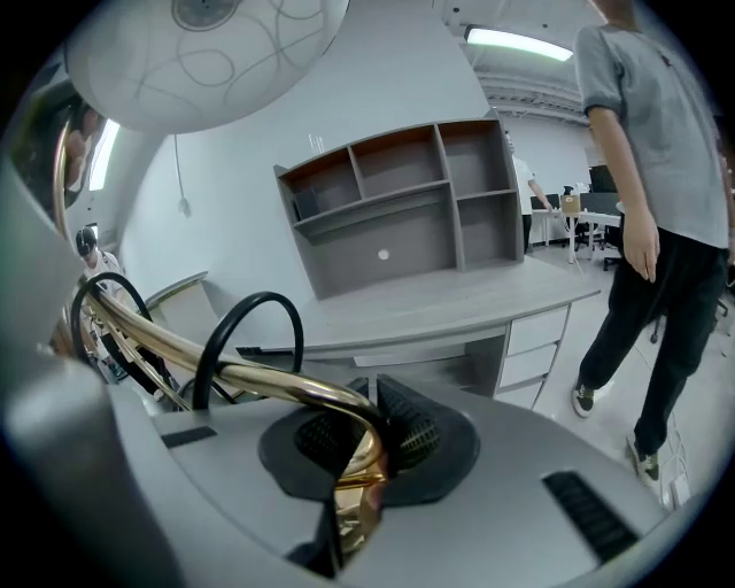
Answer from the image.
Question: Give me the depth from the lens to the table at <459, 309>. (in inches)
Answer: ~15.6 inches.

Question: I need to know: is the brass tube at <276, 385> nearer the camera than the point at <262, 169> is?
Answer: Yes.

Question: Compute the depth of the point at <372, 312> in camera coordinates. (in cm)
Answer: ~50.7 centimetres.

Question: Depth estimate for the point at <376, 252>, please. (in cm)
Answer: ~75.3 centimetres.

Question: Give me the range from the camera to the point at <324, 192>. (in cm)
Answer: ~67.6 centimetres.

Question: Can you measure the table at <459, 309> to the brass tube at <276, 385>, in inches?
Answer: ~16.6 inches.

